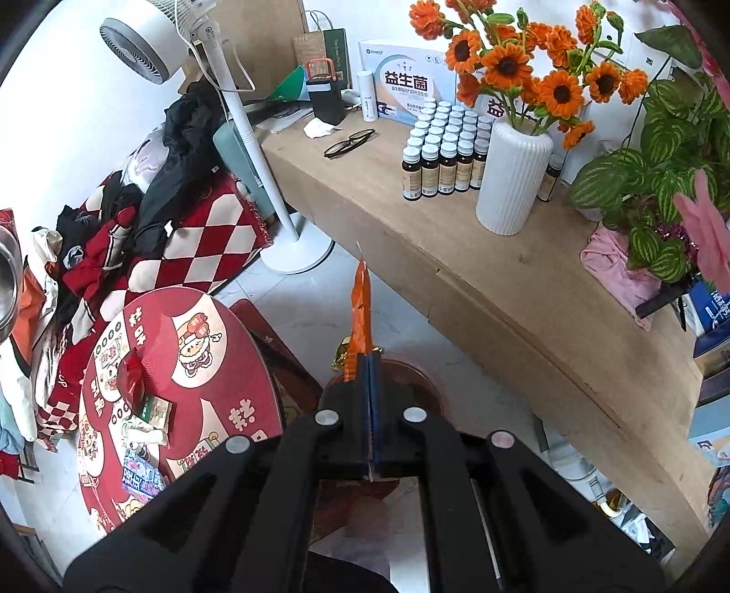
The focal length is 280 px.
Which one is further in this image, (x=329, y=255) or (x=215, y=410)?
(x=329, y=255)

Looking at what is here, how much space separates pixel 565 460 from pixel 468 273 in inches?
26.74

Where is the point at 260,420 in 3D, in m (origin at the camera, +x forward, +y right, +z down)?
(0.350, -0.150, 0.183)

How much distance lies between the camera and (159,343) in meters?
0.425

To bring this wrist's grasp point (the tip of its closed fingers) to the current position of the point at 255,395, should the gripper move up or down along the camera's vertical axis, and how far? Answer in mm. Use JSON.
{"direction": "down", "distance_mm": 115}

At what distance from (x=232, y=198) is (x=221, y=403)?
680 millimetres

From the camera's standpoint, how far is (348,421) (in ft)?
0.264

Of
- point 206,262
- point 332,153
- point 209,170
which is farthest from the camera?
point 206,262

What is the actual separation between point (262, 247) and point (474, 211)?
31.67 inches

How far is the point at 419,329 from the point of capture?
85.4 cm

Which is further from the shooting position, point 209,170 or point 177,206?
point 209,170

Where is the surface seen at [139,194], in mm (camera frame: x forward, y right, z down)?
(672, -758, -327)

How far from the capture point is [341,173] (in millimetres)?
577

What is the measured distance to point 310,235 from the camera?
1.049 metres

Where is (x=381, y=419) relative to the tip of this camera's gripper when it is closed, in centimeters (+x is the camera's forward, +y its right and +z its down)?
(-4.8, 0.4, 0.3)

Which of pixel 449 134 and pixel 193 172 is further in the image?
pixel 193 172

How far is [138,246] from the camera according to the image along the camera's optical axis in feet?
2.197

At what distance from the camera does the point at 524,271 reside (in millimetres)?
413

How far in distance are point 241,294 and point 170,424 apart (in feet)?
2.284

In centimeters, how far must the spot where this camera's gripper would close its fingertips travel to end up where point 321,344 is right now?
76.5

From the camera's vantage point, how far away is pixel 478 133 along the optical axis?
1.451 ft

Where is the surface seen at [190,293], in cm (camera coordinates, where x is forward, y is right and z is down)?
(47.0, -34.0, 0.3)

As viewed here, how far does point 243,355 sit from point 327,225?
0.454 m

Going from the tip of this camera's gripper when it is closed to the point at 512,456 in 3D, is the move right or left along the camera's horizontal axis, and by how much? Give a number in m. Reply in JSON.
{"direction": "right", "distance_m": 0.039}

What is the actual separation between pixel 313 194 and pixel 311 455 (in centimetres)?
66.8

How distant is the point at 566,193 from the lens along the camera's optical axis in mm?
488

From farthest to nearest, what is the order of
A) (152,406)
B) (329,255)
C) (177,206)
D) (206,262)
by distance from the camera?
(329,255) → (206,262) → (177,206) → (152,406)
